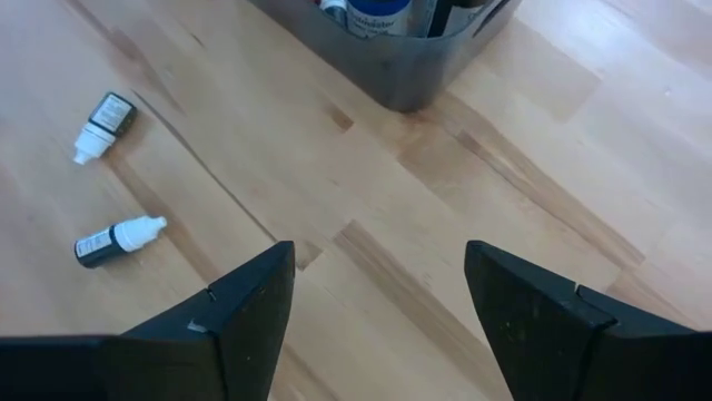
**Question:** Suppose a half-photo thumbnail must exclude the white cap at pixel <137, 232>. Which half, right or left, should it show? Format: JSON
**Answer:** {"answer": "right"}

**Question:** Is less or more of the white cap at pixel <137, 232> found on the photo's left half than on its right half? Format: JSON
**Answer:** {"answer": "more"}

